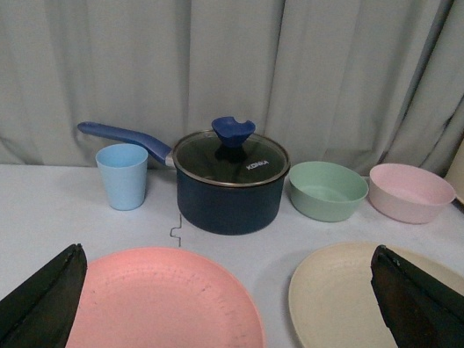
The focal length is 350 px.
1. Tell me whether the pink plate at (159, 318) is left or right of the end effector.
Left for the pink plate at (159, 318).
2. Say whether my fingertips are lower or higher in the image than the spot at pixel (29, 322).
The fingertips are higher in the image.
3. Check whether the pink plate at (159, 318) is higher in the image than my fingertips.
No.
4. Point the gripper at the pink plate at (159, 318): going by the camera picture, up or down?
Down, as the camera sees it.
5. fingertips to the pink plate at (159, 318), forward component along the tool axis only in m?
It's 0.171 m.
